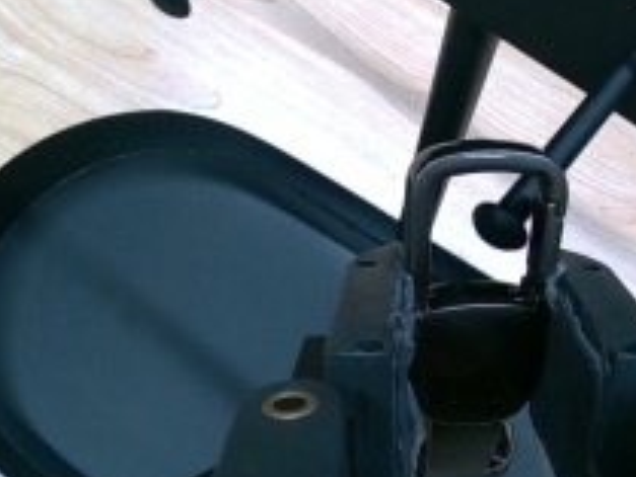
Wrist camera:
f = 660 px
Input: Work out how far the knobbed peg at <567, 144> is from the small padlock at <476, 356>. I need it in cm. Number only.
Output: 3.3
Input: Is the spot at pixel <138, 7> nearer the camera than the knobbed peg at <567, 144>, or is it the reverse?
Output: knobbed peg at <567, 144>
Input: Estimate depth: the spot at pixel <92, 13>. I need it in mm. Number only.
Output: 340
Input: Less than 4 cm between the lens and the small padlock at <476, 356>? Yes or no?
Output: no
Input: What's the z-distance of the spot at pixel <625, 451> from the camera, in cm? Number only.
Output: 7.1
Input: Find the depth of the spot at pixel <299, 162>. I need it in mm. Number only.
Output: 284
